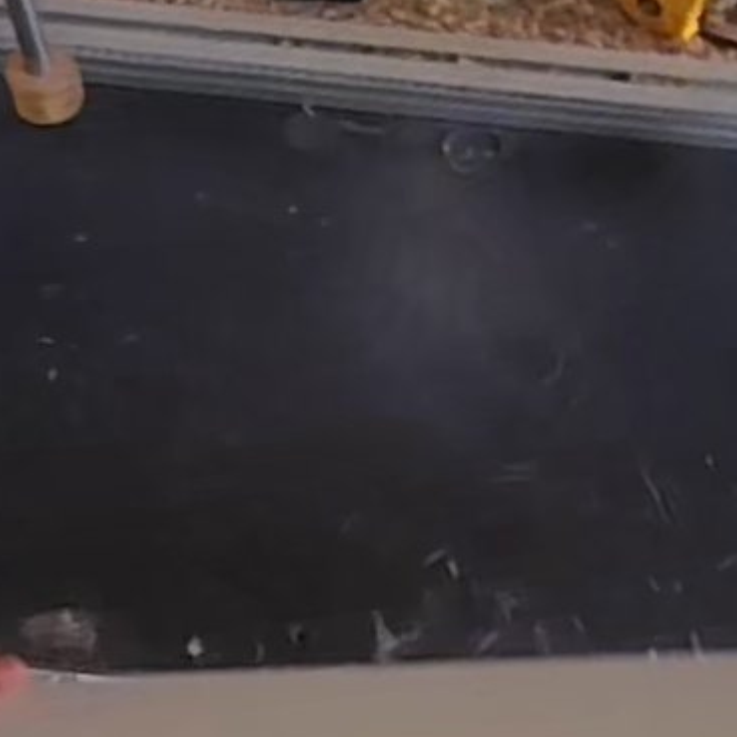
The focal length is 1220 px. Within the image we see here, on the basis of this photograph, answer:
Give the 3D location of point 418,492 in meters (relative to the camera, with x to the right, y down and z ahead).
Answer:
(0.029, 0.072, 0.713)

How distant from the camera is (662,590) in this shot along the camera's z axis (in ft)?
2.29

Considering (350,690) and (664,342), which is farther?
(664,342)

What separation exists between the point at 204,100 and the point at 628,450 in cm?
35.2

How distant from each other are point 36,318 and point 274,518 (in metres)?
0.19

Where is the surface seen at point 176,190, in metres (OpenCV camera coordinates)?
(-0.123, -0.114, 0.777)

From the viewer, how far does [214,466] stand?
71.1 centimetres

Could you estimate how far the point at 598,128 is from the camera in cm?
80.7

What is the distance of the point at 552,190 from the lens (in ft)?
2.62

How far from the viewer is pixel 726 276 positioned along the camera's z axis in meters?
0.78

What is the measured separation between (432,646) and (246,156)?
1.083 feet

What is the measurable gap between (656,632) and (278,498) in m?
0.23

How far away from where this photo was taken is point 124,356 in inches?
28.93

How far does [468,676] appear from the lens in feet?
2.19

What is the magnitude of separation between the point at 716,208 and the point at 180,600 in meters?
0.42

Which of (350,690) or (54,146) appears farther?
(54,146)

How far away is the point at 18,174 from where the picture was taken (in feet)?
2.53

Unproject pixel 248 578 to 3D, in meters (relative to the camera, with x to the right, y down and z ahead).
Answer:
(-0.067, 0.117, 0.688)

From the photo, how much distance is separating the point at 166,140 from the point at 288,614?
315 millimetres

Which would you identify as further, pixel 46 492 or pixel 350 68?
pixel 350 68

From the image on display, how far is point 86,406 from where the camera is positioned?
2.363 ft
